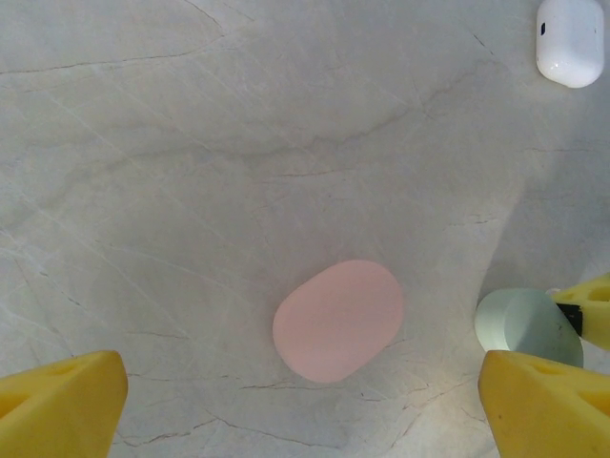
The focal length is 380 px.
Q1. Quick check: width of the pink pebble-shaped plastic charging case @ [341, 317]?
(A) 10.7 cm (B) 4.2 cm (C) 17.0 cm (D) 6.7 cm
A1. B

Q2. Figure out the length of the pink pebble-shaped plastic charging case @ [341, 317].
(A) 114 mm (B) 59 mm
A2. B

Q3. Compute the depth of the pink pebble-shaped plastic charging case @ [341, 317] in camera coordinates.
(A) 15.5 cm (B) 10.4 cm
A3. A

